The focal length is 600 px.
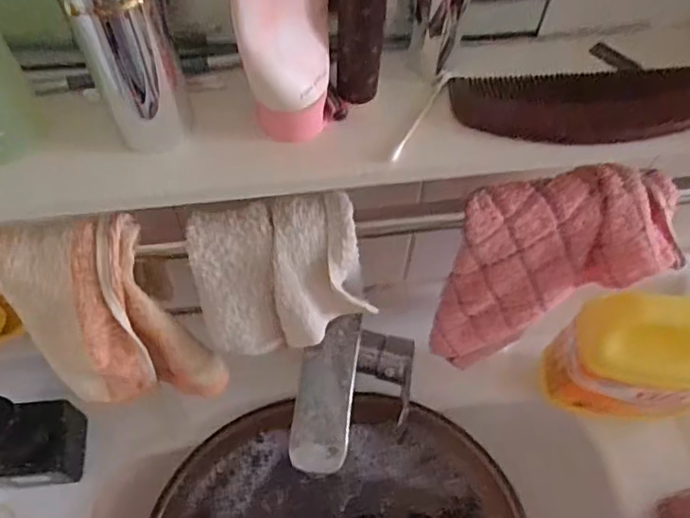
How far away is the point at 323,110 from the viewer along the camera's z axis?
0.32m

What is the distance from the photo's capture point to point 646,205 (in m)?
0.38

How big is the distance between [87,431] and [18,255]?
12.58 inches

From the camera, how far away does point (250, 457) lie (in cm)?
58.6

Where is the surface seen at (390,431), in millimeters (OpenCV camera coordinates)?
(47, 177, 612)

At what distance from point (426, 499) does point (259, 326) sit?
0.29 meters

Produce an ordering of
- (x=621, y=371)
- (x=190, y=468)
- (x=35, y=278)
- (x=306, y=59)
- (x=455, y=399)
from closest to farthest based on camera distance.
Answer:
(x=306, y=59)
(x=35, y=278)
(x=621, y=371)
(x=190, y=468)
(x=455, y=399)

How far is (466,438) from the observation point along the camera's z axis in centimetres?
59.4

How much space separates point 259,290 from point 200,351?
0.309 ft

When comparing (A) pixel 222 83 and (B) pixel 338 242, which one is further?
(B) pixel 338 242

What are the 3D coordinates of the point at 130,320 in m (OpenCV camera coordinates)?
(-0.138, 0.040, 0.385)

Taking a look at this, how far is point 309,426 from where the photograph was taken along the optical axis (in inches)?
15.86

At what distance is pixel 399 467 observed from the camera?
596 millimetres

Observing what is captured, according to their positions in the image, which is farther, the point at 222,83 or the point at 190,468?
the point at 190,468

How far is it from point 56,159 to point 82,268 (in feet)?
0.23

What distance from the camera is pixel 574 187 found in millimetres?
379

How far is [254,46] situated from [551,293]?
278 mm

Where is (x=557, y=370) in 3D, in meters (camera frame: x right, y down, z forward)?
(0.208, 0.109, 0.585)

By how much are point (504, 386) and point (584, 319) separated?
0.16m

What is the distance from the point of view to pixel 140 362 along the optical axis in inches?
16.73

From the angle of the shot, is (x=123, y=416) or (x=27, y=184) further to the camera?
(x=123, y=416)

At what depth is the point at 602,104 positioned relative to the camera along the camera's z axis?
346 millimetres

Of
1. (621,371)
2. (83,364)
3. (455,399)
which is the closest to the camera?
(83,364)
